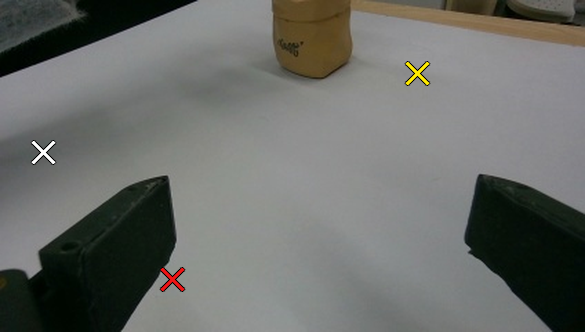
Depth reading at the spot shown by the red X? approximately 173 mm
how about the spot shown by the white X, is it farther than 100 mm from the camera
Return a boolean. true
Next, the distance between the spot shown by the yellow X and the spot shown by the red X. approximately 271 mm
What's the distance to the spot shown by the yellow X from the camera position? approximately 288 mm
